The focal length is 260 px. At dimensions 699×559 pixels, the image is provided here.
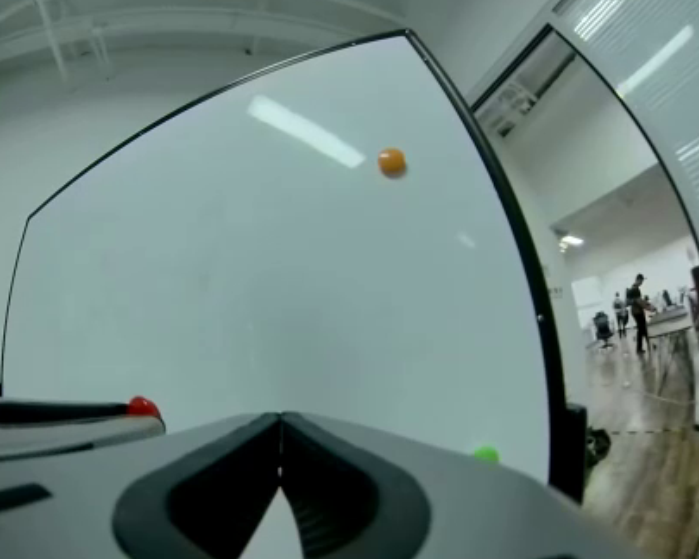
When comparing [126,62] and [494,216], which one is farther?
[126,62]

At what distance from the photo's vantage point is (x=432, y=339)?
0.778ft

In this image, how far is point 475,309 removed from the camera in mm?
239

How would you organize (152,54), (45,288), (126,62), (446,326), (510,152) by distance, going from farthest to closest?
(510,152), (152,54), (126,62), (45,288), (446,326)

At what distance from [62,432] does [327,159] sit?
33.2 cm

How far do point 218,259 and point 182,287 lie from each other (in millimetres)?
62

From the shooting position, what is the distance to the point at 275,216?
0.288 m

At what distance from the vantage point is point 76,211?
0.354 metres

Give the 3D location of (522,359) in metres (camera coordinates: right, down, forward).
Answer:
(0.160, 0.071, 0.223)

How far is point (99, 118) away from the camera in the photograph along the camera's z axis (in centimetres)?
88.9

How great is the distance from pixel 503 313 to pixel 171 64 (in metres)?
2.210

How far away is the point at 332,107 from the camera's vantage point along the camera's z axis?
322mm

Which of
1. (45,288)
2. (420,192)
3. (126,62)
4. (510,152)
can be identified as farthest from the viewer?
(510,152)

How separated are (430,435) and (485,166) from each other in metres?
0.277

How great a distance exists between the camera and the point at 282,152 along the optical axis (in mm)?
312

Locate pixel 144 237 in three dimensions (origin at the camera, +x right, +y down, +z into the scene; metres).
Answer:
(-0.302, -0.066, 0.308)

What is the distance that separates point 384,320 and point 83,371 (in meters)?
0.457

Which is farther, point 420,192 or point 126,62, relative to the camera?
point 126,62

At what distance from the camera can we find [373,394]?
9.05 inches

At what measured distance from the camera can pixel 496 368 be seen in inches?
8.82

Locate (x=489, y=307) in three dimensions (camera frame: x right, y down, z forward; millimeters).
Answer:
(130, 26, 238)

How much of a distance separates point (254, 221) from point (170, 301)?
150mm
